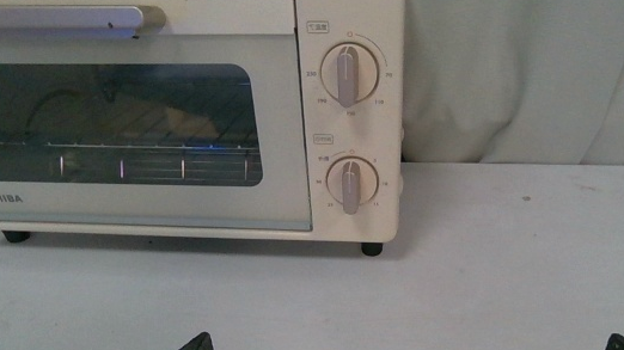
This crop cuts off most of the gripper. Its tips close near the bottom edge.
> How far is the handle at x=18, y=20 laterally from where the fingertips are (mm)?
About 211 mm to the left, I think.
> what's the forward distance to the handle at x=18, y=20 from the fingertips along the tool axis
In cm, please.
22.9 cm forward.
